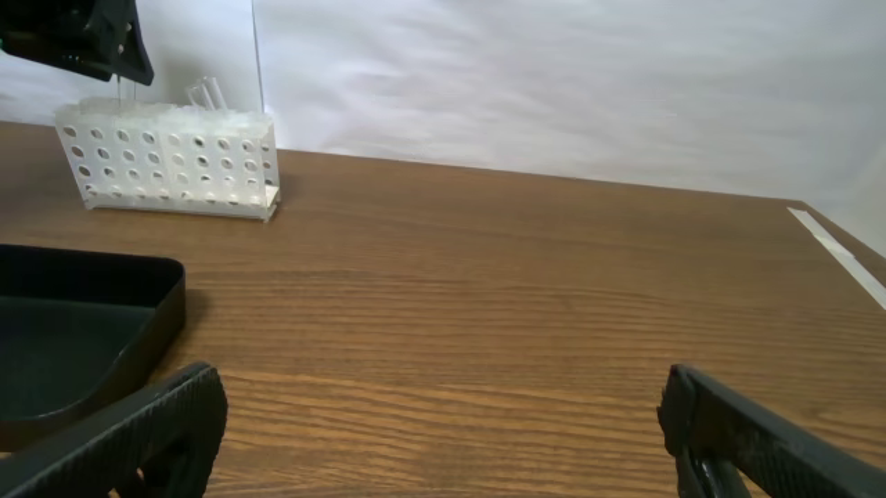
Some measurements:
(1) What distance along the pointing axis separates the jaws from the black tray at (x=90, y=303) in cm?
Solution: 20.0 centimetres
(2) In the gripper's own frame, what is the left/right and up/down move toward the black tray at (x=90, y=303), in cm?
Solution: Left by 26.5 centimetres; down by 11.8 centimetres
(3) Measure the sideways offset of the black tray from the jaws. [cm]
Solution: Left by 26.5 centimetres
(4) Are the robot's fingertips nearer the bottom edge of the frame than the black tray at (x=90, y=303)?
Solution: Yes
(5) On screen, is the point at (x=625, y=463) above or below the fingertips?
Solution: Below
